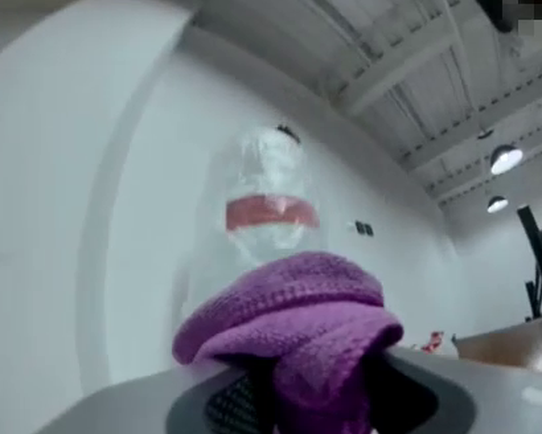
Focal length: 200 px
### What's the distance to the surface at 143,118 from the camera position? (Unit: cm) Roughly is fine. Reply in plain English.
The camera depth at the surface at 143,118 is 72 centimetres.

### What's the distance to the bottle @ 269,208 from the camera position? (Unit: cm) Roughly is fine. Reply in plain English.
The camera depth at the bottle @ 269,208 is 32 centimetres.

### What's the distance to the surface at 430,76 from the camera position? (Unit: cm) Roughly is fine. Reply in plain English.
The camera depth at the surface at 430,76 is 166 centimetres.

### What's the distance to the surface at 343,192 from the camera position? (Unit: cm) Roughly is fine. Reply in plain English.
The camera depth at the surface at 343,192 is 134 centimetres.

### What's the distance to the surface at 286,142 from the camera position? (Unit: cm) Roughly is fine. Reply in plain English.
The camera depth at the surface at 286,142 is 41 centimetres.

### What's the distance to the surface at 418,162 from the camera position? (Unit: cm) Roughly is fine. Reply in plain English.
The camera depth at the surface at 418,162 is 282 centimetres.

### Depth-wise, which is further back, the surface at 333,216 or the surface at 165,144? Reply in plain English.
Of the surface at 333,216 and the surface at 165,144, the more distant from the viewpoint is the surface at 333,216.

